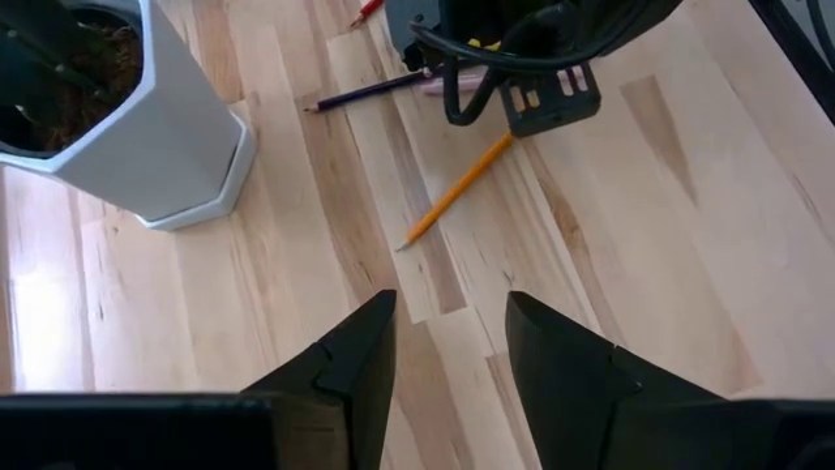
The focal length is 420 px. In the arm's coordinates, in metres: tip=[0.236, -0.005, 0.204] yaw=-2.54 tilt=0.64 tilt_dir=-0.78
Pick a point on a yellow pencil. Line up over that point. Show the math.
Yellow pencil: pixel (502, 144)
Spot straight below the gripper: (475, 343)
Gap right in the image: about 0.029 m
Gap up in the image: about 0.163 m
Image right, in the arm's axes = (cos(yaw), sin(yaw)) = (cos(-2.54), sin(-2.54)) = (-0.824, -0.566)
Image up, in the arm's axes = (-sin(yaw), cos(yaw)) = (0.566, -0.824)
Move = gap right * image right + gap up * image up = 0.029 * (-0.824, -0.566) + 0.163 * (0.566, -0.824) = (0.068, -0.151) m
Goal = tip + move = (0.236, -0.005) + (0.068, -0.151) = (0.304, -0.156) m
Distance to move = sqrt(0.068^2 + (-0.151)^2) = 0.166 m
Lined up to begin with (within 0.02 m)? 0.166 >= 0.02, so no
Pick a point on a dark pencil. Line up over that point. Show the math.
Dark pencil: pixel (337, 102)
Spot straight below the gripper: (475, 343)
Gap right in the image: about -0.117 m
Gap up in the image: about 0.214 m
Image right, in the arm's axes = (cos(yaw), sin(yaw)) = (cos(-2.54), sin(-2.54)) = (-0.824, -0.566)
Image up, in the arm's axes = (-sin(yaw), cos(yaw)) = (0.566, -0.824)
Move = gap right * image right + gap up * image up = -0.117 * (-0.824, -0.566) + 0.214 * (0.566, -0.824) = (0.218, -0.110) m
Goal = tip + move = (0.236, -0.005) + (0.218, -0.110) = (0.454, -0.115) m
Distance to move = sqrt(0.218^2 + (-0.110)^2) = 0.244 m
Lined up to begin with (within 0.02 m)? 0.244 >= 0.02, so no
